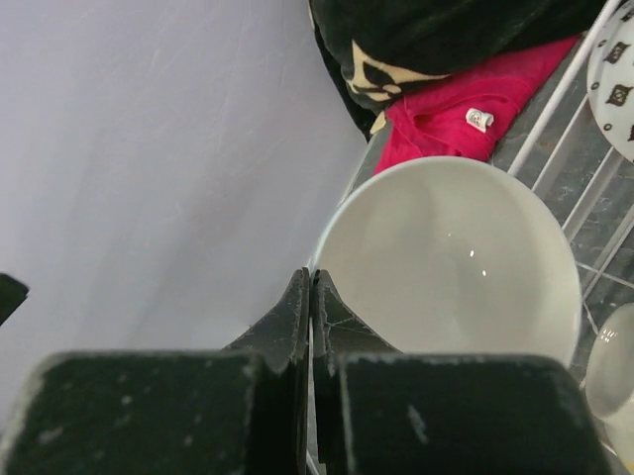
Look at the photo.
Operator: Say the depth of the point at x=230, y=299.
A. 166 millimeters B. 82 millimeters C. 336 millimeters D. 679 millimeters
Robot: D.
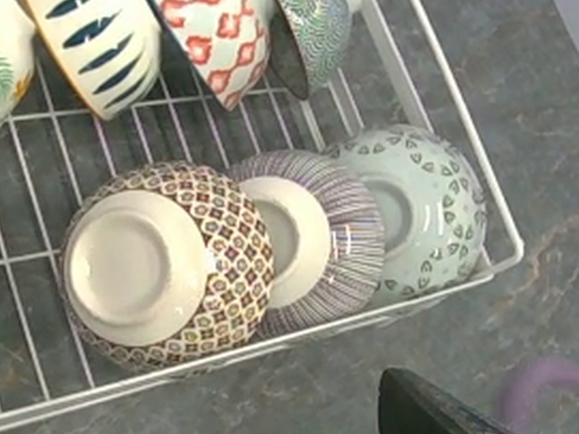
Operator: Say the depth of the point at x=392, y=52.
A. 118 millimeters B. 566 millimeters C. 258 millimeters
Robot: B.
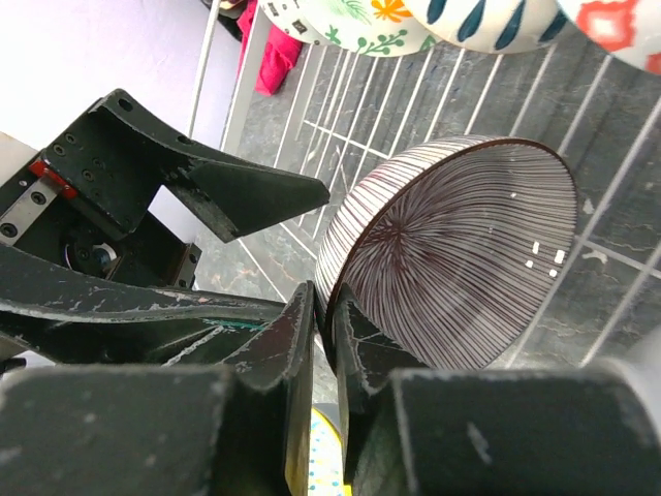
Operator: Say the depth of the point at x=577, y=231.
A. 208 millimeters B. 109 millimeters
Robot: A.
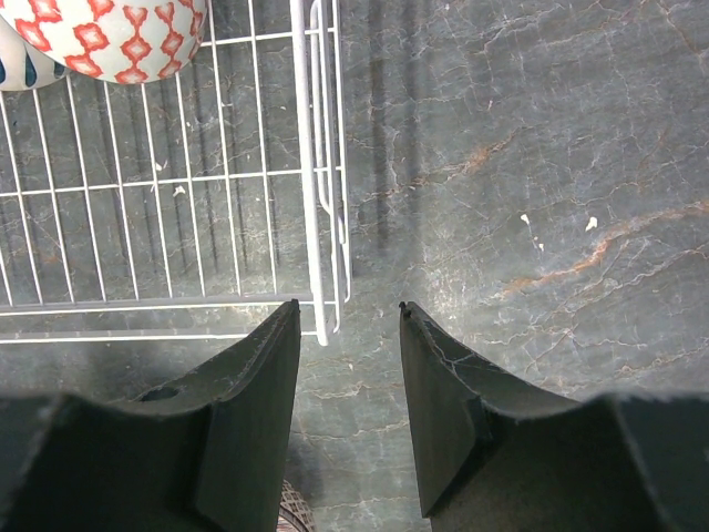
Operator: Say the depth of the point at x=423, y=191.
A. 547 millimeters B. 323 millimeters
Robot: B.
